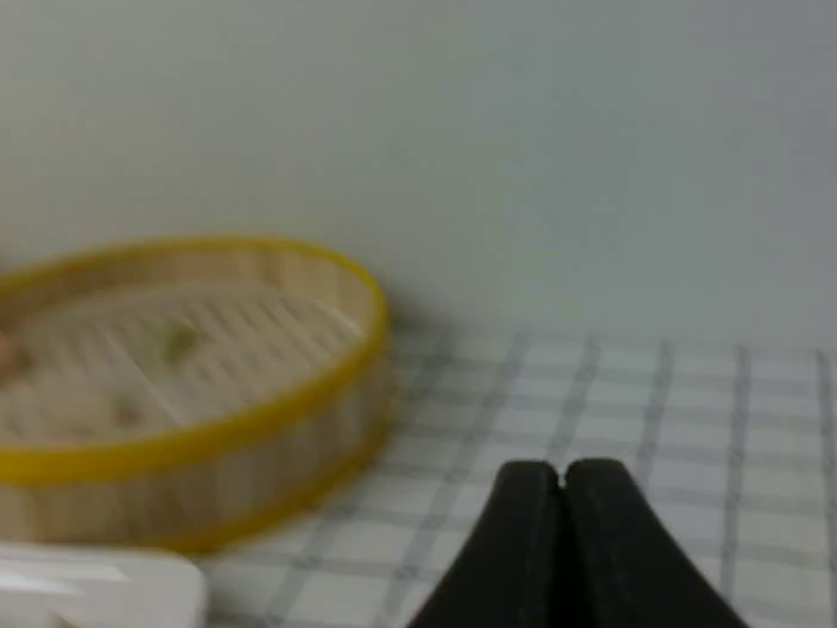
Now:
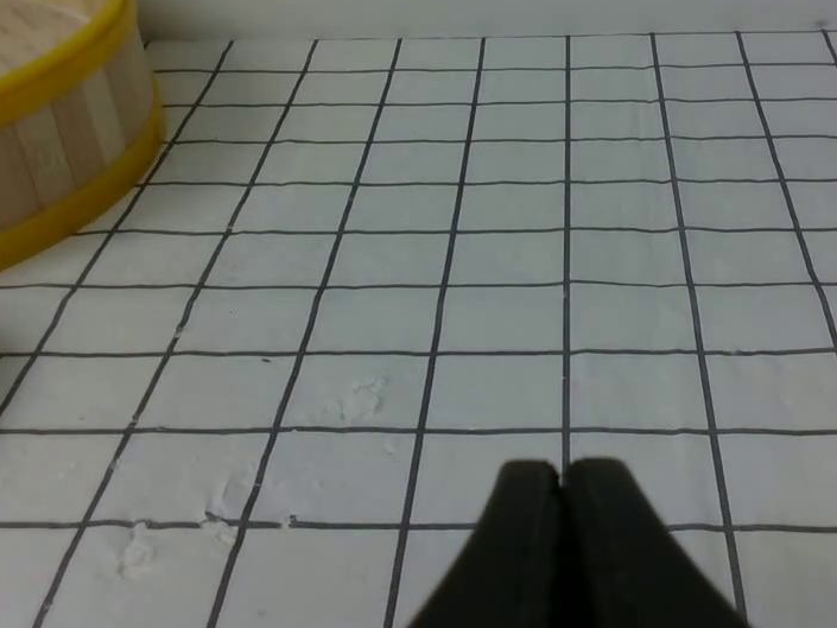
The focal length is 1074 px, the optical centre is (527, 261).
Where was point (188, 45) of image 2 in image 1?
[412, 335]
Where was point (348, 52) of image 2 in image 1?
[544, 350]
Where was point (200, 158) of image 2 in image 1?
[413, 442]
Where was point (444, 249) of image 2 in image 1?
hidden
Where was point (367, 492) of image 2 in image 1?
out of view
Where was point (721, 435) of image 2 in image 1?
out of view
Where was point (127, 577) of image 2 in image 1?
out of view
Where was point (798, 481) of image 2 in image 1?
out of view
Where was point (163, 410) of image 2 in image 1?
out of view
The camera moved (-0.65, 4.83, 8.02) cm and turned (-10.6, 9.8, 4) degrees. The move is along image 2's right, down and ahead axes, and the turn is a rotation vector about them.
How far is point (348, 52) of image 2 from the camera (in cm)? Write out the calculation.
Same point in image 1: (544, 350)
Lens distortion: small
Corrected for the turn = (544, 350) rotated by (10.6, -9.8, -4) degrees = (358, 155)
Parallax in y = 155 - 52 = 103 px
Pixels from centre = 155 - 261 = -106 px
Depth = (focal length * move down - pixels from centre * move ahead) / parallax = (1074 * 4.83 - (-106) * 8.02) / 103 = (5187.42 - (-850.12)) / 103 = 6037.54 / 103 = 58.6 cm
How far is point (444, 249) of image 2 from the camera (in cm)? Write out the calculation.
Same point in image 1: hidden, so can't triangulate
Estimated depth ~ 43.3 cm
